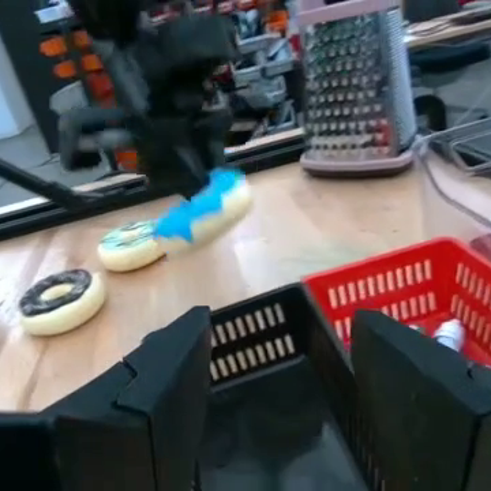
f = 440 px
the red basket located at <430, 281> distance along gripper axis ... 18.6 centimeters.
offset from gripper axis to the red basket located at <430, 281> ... Right: 12.6 centimeters, down: 7.5 centimeters.
